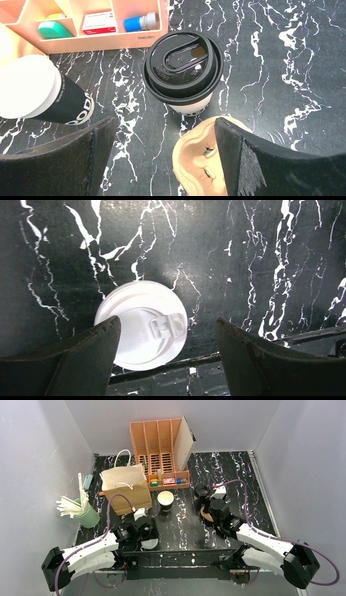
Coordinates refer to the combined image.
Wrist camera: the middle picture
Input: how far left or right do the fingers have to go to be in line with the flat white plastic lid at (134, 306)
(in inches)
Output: 1.1 inches to the left.
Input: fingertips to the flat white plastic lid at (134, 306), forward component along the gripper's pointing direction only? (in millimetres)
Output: 13 millimetres.
